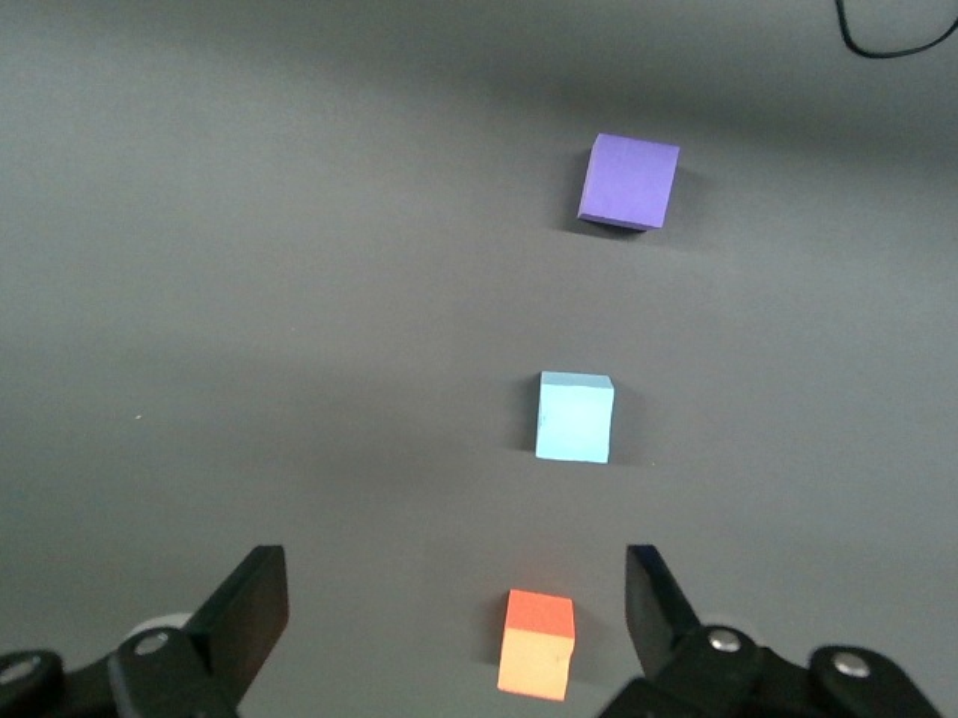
Q1. Does the purple block at (630,175) measure wider than 10cm across? Return JSON.
A1. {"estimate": false}

Q2. Who is nearer to the camera, the purple block at (630,175) or the orange block at (541,624)? Return JSON.
A2. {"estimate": "purple block"}

Q3. Compute the depth of the blue block at (574,400) in camera coordinates. Give it in centimetres. Return JSON.
A3. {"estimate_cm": 47.0}

